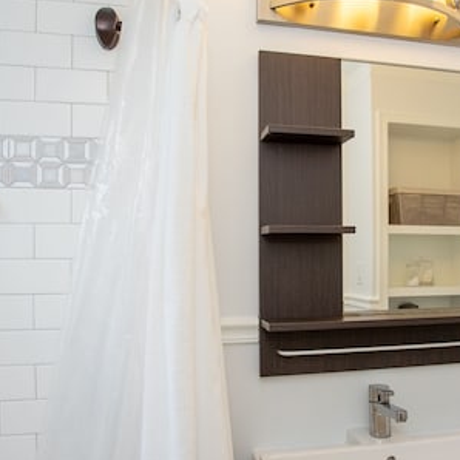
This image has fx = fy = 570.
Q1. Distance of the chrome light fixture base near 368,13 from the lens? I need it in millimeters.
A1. 1278 millimeters.

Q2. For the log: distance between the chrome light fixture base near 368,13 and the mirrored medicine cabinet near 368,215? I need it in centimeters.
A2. 45.7 centimeters.

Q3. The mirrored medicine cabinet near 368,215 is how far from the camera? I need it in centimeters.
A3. 127.0 centimeters.

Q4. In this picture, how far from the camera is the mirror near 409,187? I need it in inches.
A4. 51.1 inches.

